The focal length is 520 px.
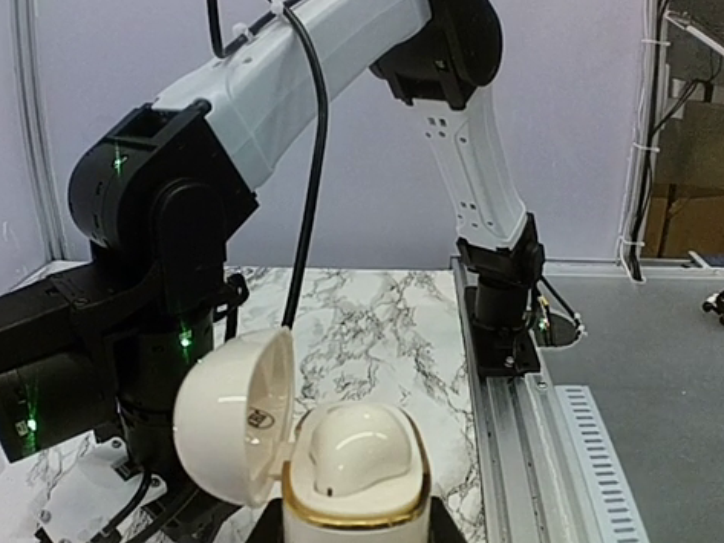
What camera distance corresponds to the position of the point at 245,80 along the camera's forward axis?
0.223 metres

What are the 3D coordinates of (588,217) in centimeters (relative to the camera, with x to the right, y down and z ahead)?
(35.5, -8.2, 75.4)

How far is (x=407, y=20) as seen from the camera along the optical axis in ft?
0.967

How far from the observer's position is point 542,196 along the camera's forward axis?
0.750 m

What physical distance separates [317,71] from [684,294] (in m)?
0.676

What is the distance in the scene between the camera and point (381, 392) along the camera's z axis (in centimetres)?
50.4

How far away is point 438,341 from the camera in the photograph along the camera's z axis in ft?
1.923

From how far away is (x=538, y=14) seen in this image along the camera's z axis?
64.2cm

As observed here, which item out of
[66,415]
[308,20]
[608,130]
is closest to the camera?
[66,415]

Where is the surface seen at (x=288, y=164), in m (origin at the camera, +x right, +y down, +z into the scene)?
(-0.112, -0.163, 0.770)

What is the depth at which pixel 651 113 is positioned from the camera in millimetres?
665

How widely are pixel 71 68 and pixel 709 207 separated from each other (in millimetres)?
2858

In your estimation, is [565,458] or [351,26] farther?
[565,458]

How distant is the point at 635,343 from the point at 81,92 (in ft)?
3.029

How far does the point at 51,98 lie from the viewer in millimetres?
765

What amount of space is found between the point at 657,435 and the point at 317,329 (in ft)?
1.302

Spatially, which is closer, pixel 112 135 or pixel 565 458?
pixel 112 135

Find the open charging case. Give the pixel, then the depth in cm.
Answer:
[349, 464], 7.1 cm
